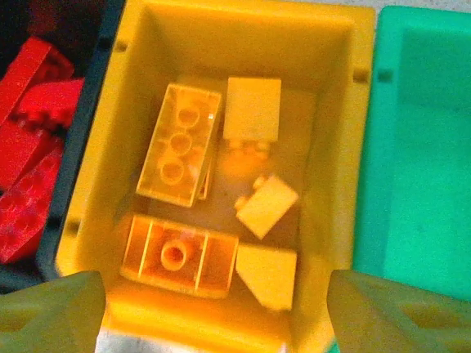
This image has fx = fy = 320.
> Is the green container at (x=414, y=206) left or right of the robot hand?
Should be right.
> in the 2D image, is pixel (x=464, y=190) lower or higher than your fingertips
Pixel (x=464, y=190) is higher in the 2D image.
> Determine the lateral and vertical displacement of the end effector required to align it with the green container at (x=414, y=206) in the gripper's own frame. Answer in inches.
Shift 4.9 in to the right and 1.4 in down.
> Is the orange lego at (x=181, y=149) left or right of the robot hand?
Should be left.
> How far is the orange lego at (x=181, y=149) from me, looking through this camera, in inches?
7.0 in, roughly.
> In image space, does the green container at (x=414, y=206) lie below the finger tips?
No.
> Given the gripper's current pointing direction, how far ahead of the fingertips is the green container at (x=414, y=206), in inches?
Something like 3.8 in.
